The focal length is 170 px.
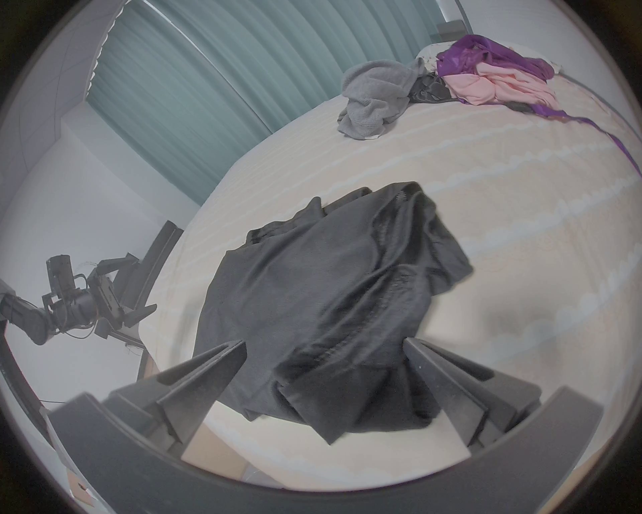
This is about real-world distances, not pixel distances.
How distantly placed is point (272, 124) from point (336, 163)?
1472mm

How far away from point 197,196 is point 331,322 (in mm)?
2769

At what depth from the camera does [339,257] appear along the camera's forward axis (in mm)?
149

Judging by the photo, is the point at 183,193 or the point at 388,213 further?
the point at 183,193

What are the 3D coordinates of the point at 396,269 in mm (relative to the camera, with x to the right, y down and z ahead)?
(53, 8, 116)

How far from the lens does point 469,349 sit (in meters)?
0.077

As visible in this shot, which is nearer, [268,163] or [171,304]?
[171,304]

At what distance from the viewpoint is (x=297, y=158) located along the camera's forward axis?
405 mm

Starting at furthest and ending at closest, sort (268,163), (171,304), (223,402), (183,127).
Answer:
(183,127), (268,163), (171,304), (223,402)

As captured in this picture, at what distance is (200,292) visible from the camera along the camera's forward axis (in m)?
0.306

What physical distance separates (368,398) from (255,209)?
37.3cm

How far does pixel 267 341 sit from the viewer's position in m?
0.143

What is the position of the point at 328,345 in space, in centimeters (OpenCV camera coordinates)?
(0.5, 5.9, 10.8)

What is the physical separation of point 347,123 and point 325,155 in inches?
3.10

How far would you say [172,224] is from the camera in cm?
181.8

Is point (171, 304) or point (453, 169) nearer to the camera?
point (453, 169)

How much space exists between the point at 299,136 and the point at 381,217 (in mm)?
591

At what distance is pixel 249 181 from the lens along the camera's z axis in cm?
53.7

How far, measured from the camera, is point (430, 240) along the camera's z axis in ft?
0.378

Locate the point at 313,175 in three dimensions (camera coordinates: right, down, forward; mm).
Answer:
(-12, -149, 297)

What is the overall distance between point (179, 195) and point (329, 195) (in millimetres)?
2657

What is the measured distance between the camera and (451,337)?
0.286 feet

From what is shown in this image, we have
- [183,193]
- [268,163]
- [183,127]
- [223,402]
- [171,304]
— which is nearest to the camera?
[223,402]
